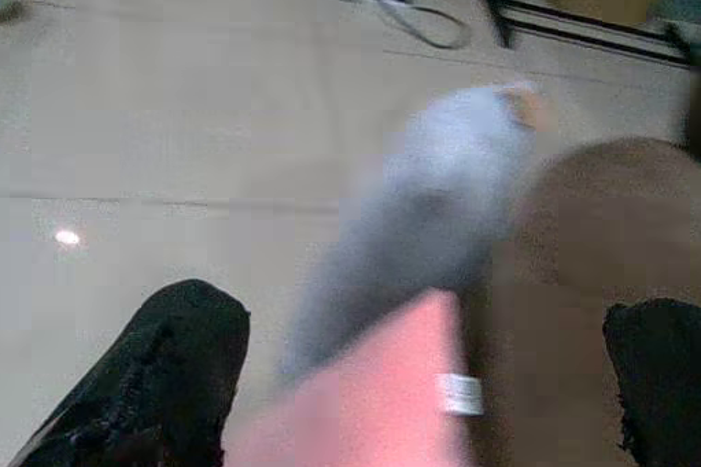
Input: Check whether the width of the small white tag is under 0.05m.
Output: yes
